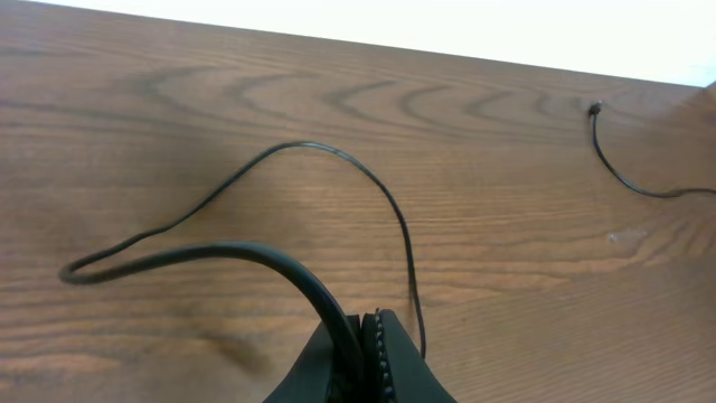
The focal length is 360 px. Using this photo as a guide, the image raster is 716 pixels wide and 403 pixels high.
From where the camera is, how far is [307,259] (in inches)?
13.11

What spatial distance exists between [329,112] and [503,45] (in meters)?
0.320

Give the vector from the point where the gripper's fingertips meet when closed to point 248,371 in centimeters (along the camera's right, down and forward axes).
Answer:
(-8.5, 9.7, 18.3)

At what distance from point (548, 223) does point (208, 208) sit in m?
0.397

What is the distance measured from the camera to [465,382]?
0.331 meters

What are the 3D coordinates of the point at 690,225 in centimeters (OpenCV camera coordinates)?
(51.1, 3.7, 55.7)

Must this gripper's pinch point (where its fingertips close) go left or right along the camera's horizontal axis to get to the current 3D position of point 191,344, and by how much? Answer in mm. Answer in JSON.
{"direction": "left", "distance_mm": 127}

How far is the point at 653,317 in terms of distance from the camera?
1.461ft

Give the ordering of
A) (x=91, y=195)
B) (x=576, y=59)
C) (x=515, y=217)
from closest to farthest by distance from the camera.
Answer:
1. (x=91, y=195)
2. (x=515, y=217)
3. (x=576, y=59)

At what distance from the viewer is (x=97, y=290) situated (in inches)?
10.57

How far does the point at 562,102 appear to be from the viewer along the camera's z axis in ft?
1.936

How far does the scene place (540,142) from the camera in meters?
0.524

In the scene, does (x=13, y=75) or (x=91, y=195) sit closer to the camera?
(x=91, y=195)

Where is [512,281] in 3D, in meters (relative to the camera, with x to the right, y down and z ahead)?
(0.167, 0.088, 0.399)

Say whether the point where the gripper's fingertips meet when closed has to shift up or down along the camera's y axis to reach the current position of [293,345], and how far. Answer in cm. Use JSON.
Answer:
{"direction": "down", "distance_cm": 8.4}

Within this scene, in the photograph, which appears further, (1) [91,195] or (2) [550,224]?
(2) [550,224]

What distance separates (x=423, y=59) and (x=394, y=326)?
0.501 m

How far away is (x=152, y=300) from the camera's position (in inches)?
10.95

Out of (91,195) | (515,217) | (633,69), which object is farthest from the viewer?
(633,69)

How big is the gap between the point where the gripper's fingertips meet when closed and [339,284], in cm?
24.2

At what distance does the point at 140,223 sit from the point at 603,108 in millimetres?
710

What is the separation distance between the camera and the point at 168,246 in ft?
0.981

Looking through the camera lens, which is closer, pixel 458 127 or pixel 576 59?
pixel 458 127

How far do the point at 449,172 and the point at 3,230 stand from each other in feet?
1.352

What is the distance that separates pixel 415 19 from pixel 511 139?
0.684 ft

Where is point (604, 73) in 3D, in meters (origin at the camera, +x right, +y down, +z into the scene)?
(0.459, -0.242, 0.678)

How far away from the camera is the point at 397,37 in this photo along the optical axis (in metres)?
0.499
